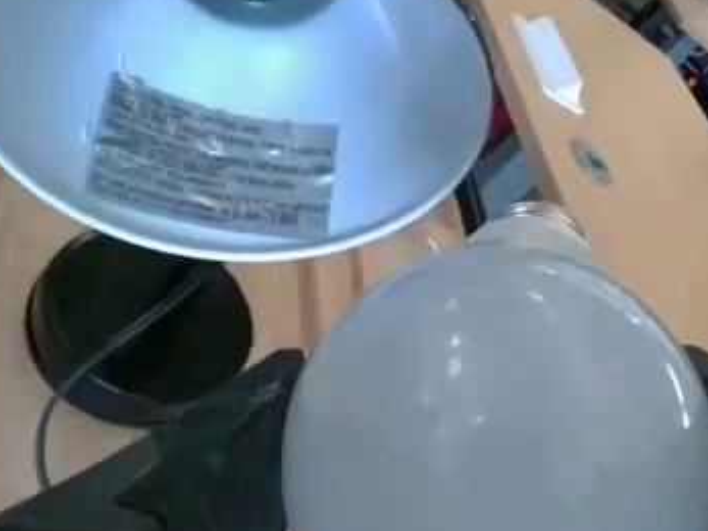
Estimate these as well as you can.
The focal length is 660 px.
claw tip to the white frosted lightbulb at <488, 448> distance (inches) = 1.2
